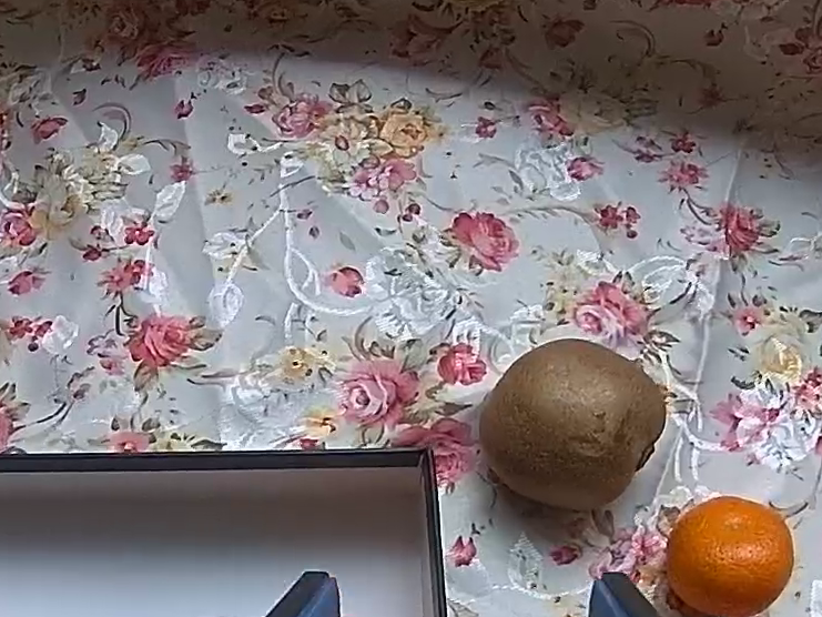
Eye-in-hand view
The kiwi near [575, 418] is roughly 0.049 m across.
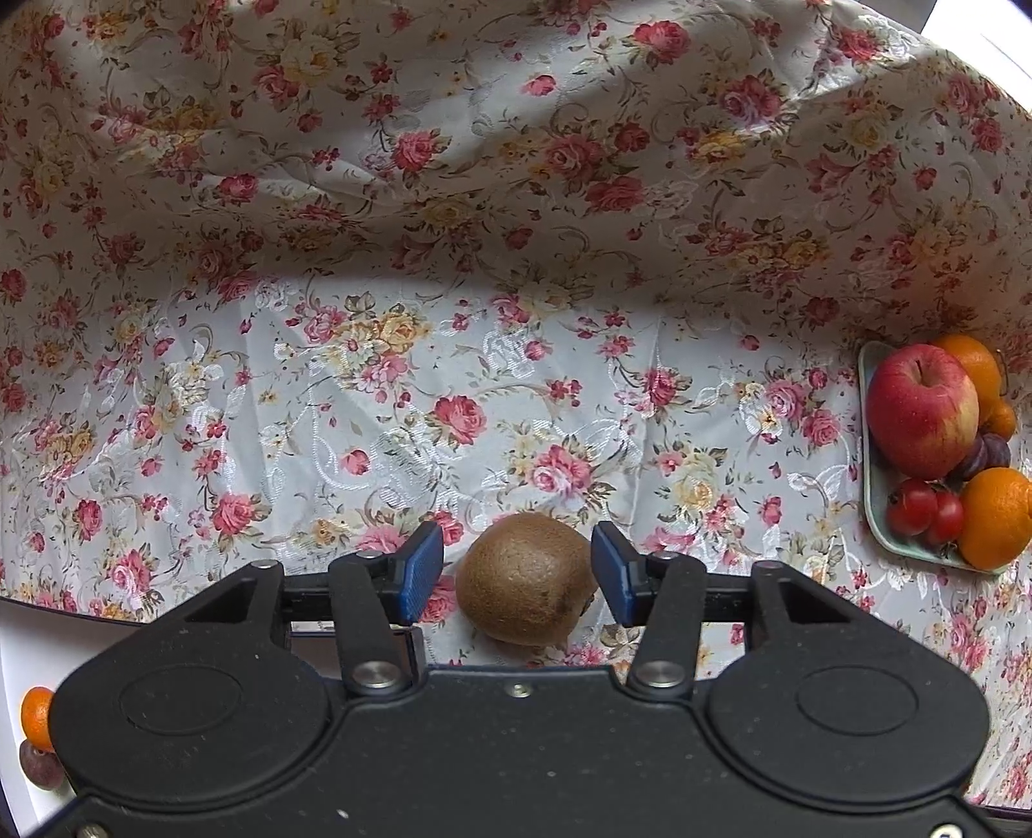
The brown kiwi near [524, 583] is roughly 0.048 m across.
